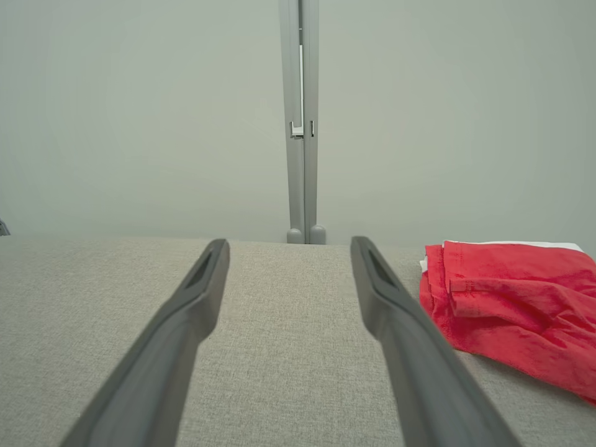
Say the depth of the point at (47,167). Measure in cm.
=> Approx. 77.7 centimeters.
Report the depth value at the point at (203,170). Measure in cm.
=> Approx. 72.9 centimeters.
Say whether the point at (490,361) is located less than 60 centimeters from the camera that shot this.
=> Yes.
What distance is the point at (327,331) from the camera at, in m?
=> Approx. 0.298 meters.
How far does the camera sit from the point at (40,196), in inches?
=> Approx. 32.4 inches.
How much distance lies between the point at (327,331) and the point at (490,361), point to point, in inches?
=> Approx. 5.5 inches.
